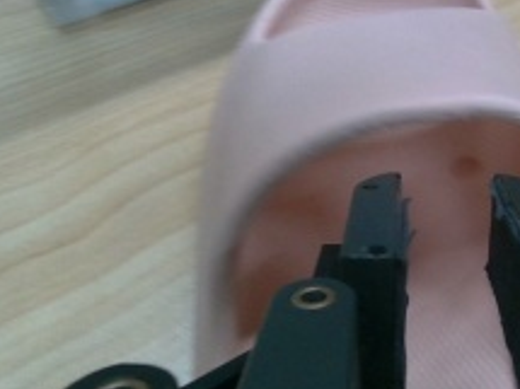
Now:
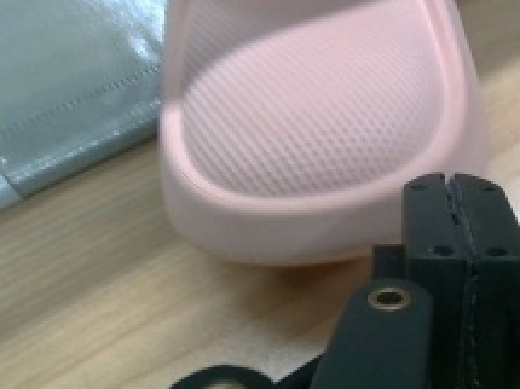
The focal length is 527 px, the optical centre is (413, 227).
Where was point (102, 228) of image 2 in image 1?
[207, 25]
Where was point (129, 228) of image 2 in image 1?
[226, 27]
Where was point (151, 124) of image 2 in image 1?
out of view
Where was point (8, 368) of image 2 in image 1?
[153, 101]
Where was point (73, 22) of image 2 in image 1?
out of view
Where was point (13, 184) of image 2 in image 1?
out of view
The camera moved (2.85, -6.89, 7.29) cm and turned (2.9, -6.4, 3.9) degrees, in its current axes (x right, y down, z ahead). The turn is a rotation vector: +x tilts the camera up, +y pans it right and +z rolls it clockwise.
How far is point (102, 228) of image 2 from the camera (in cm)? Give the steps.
In image 1: (207, 25)
Lens distortion: small
With the camera's turn undone = (207, 25) rotated by (-2.9, 6.4, -3.9) degrees = (264, 73)
Shift in x = 264 - 102 = 162 px
Pixels from centre = 264 - 413 = -149 px
Depth = (focal length * move right - pixels from centre * move ahead) / shift = (527 * 2.85 - (-149) * 7.29) / 162 = (1501.95 - (-1086.21)) / 162 = 2588.16 / 162 = 16.0 cm
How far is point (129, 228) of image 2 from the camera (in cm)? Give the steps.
In image 1: (226, 27)
Lens distortion: small
With the camera's turn undone = (226, 27) rotated by (-2.9, 6.4, -3.9) degrees = (281, 73)
Shift in y = 73 - 228 = -155 px
Pixels from centre = 73 - 227 = -154 px
Depth = (focal length * move down - pixels from centre * move ahead) / shift = (527 * (-6.89) - (-154) * 7.29) / (-155) = (-3631.03 - (-1122.66)) / (-155) = -2508.37 / (-155) = 16.2 cm
